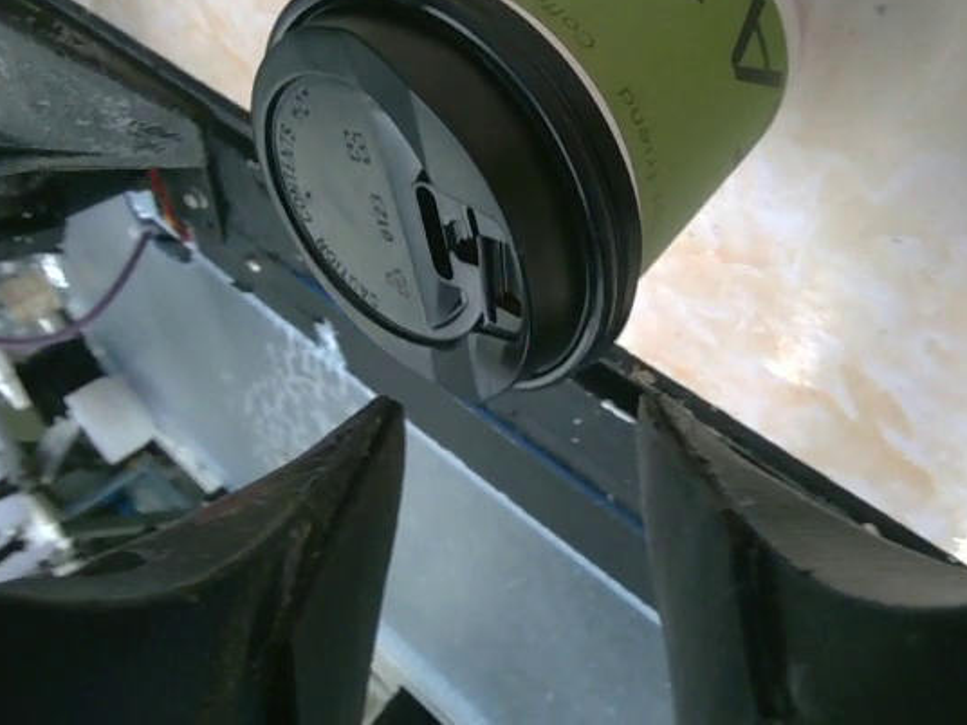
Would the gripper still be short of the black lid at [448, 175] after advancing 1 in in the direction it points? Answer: No
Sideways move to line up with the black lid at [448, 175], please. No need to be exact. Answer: Left by 1 cm
